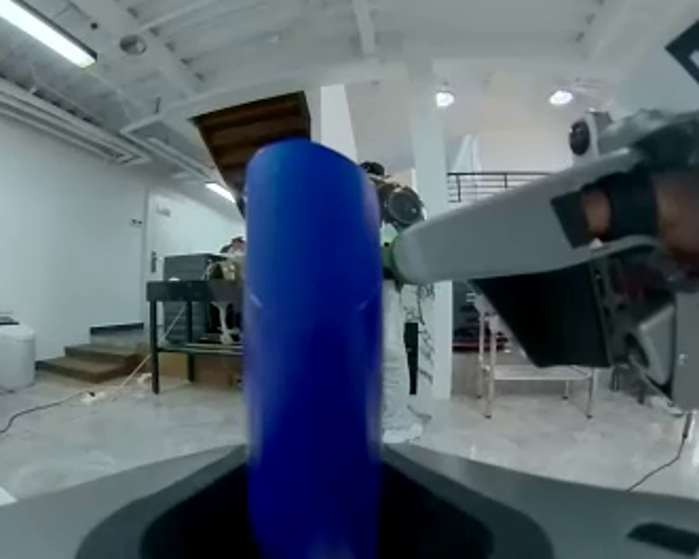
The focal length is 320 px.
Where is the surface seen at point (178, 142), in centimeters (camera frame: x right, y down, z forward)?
(-199.6, -167.3, 332.5)

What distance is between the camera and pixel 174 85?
2291mm

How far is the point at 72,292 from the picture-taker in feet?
8.543

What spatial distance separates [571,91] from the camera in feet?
17.130

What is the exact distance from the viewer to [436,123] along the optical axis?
220.9 cm

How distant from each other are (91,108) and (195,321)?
2.533 metres

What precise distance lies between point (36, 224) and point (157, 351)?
188.7cm

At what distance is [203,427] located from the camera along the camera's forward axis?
1.522m

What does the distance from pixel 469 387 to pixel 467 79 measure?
18.415ft

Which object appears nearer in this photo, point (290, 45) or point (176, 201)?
point (290, 45)

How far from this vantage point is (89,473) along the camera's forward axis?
36.70 inches

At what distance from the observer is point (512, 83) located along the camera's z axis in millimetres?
5309

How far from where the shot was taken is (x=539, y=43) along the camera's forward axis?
2.106 metres

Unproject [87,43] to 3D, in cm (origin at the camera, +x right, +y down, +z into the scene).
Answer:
(-197.6, -191.7, 168.7)

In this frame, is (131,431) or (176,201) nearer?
(131,431)

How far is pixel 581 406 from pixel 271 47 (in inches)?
138.35

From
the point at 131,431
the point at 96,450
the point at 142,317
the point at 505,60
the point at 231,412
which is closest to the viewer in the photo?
the point at 96,450

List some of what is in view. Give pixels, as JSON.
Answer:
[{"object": "blue bottle", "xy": [317, 399]}]
